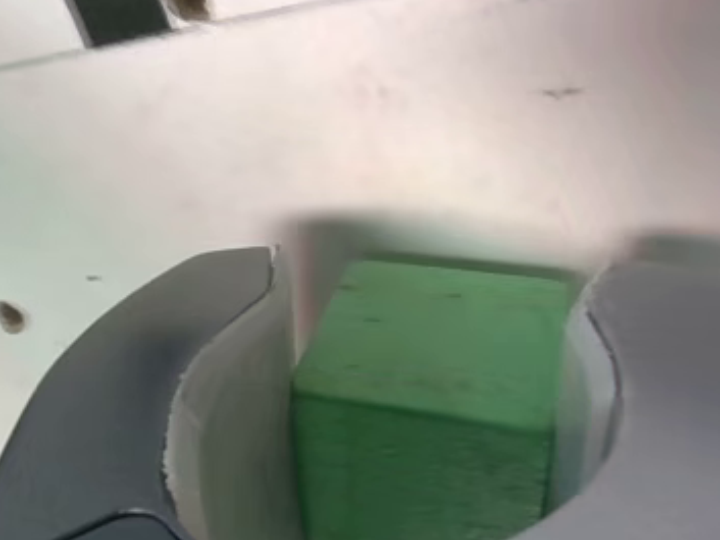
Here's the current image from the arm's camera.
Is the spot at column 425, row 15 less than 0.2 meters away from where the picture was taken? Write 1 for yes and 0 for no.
1
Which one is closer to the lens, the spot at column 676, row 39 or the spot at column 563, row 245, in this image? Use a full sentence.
In the depth comparison of the spot at column 676, row 39 and the spot at column 563, row 245, the closer one is the spot at column 676, row 39.
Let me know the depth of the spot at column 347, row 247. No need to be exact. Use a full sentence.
The distance from the camera to the spot at column 347, row 247 is 0.16 meters.
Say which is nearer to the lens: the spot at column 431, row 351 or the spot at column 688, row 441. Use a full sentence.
When the spot at column 431, row 351 and the spot at column 688, row 441 are compared by distance to the camera, the closer is the spot at column 688, row 441.
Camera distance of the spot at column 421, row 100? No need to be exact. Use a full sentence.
Judging by eye, the spot at column 421, row 100 is 0.14 meters from the camera.
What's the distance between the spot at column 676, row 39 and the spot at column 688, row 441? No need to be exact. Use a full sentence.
A string stretched from the spot at column 676, row 39 to the spot at column 688, row 441 would measure 0.08 meters.
